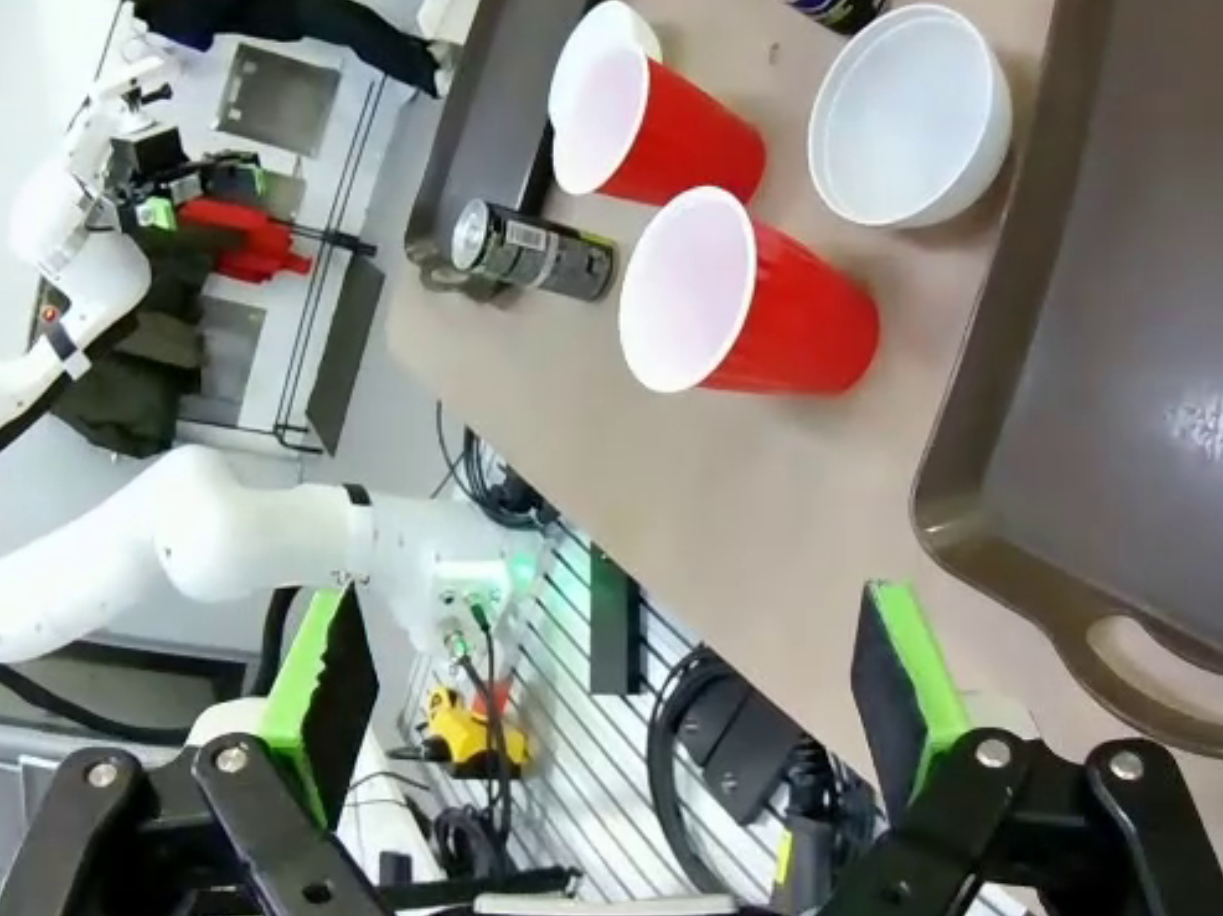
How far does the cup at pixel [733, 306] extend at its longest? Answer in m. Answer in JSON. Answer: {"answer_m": 0.125}
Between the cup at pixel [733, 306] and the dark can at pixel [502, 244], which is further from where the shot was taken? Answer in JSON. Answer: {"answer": "dark can"}
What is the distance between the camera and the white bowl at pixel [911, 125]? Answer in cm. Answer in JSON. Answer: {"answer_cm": 45.1}
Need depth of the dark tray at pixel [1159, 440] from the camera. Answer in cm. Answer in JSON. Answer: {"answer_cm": 30.6}
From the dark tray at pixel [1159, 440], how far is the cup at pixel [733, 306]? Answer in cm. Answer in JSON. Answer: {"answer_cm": 19.8}
